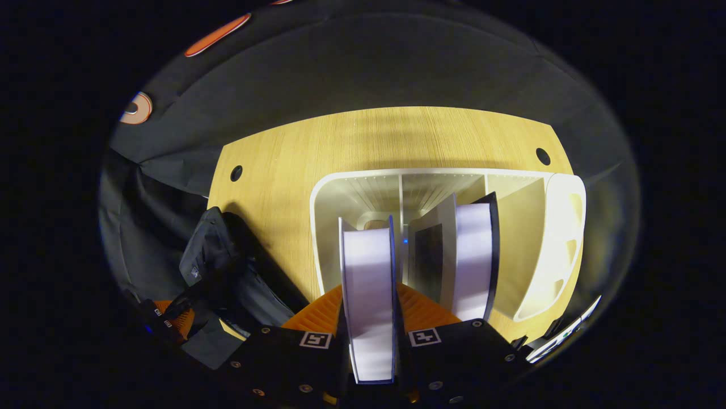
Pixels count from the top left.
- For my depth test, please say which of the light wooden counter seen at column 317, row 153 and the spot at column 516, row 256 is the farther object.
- The light wooden counter seen at column 317, row 153.
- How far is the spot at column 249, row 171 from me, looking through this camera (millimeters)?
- Approx. 417 millimeters.
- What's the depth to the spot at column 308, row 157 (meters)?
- Approx. 0.385 meters.
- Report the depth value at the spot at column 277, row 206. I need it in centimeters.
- Approx. 37.6 centimeters.
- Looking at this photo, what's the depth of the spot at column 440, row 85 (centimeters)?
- Approx. 25.0 centimeters.
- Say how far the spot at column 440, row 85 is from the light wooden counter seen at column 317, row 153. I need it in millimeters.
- Approx. 313 millimeters.
